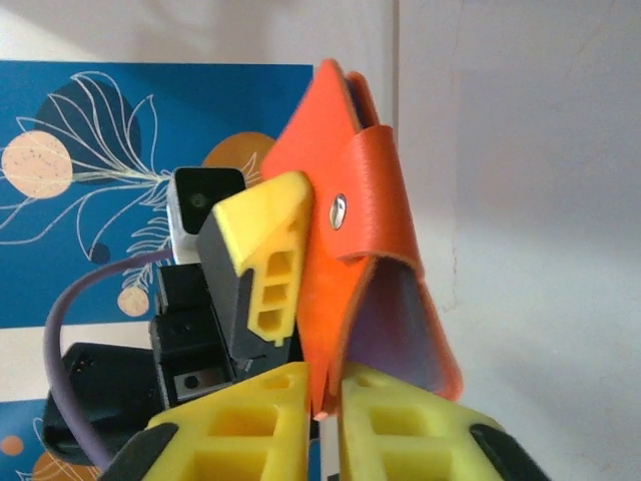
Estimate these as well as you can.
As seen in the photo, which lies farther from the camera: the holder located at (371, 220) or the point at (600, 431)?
That would be the point at (600, 431).

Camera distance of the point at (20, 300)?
Its depth is about 626 mm.

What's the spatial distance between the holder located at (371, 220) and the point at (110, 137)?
That's roughly 639 mm.

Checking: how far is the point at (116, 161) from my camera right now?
About 616 mm from the camera.

